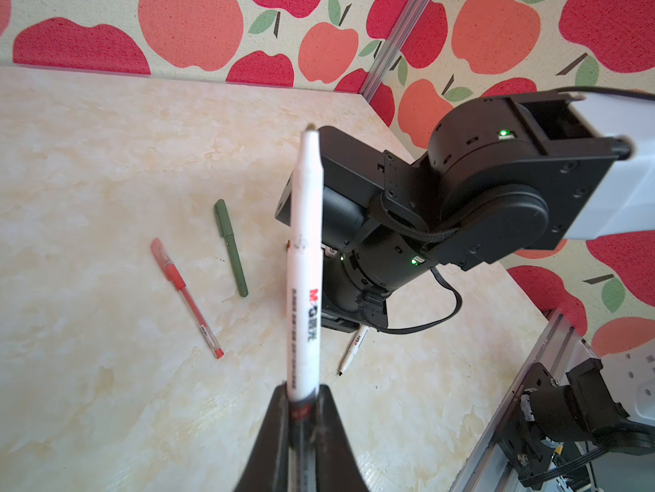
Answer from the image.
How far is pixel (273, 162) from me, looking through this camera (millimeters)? about 486mm
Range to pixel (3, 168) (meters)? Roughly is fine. about 0.27m
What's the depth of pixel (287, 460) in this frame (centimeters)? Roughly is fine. about 7cm
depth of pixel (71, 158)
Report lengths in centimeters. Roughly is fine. about 31cm
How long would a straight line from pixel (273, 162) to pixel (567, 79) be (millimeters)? about 592mm
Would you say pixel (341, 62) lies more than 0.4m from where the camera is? yes
